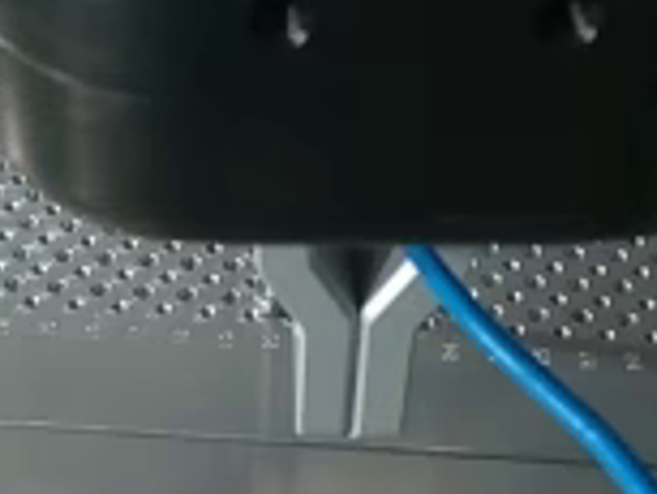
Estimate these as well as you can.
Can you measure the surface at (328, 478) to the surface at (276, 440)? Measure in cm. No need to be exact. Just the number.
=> 3
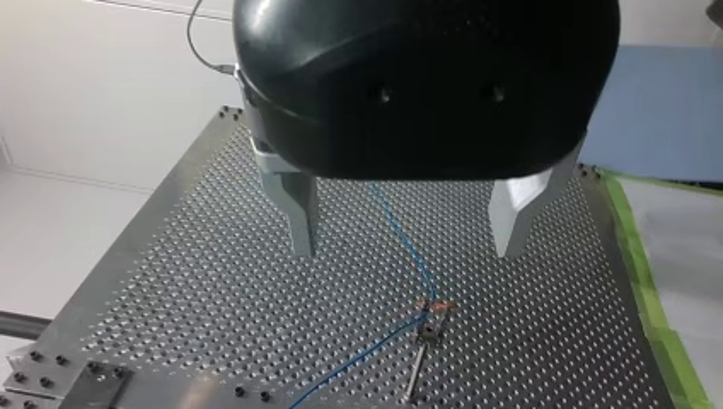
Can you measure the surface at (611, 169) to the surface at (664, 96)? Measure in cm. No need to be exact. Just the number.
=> 27
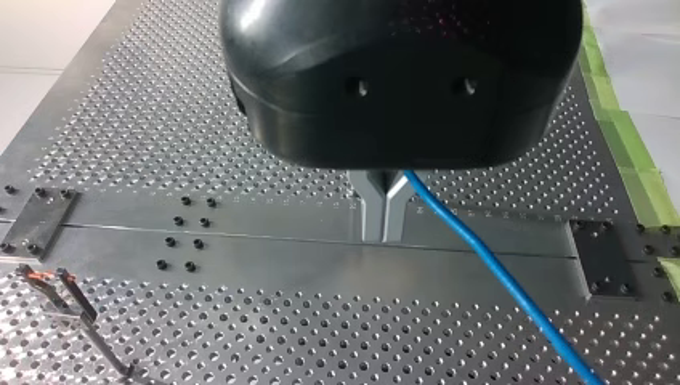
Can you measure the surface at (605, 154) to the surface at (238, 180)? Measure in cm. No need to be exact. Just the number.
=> 48
